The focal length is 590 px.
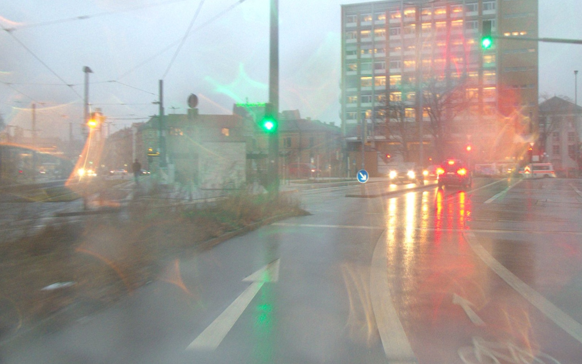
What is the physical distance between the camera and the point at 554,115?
55.2m

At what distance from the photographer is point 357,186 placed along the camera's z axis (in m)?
28.4

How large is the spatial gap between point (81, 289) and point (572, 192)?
56.1 meters

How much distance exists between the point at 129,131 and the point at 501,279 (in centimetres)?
1850

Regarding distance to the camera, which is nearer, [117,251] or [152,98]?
[117,251]

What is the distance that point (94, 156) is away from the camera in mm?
23601

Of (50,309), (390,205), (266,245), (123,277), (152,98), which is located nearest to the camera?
(50,309)

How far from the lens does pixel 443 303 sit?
6.85 m

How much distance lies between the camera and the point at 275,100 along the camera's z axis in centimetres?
1832

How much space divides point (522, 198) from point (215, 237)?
58767 millimetres

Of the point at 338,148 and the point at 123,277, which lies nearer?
the point at 123,277

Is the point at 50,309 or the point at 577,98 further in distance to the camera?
the point at 577,98

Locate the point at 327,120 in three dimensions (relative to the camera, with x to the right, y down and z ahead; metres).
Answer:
(1.75, -2.79, 28.31)

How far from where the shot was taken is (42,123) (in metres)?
22.7

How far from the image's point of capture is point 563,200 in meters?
55.1

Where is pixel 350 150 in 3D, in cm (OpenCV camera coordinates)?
(283, -143, 2836)

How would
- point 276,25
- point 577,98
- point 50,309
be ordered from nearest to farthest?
point 50,309, point 276,25, point 577,98

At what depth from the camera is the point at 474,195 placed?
217 feet

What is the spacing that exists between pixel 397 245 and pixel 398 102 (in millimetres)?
6430

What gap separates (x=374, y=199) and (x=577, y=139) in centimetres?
3485

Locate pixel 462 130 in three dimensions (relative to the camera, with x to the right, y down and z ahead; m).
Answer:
(19.21, -5.49, 66.25)

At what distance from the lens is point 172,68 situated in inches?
950

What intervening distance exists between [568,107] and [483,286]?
173 ft
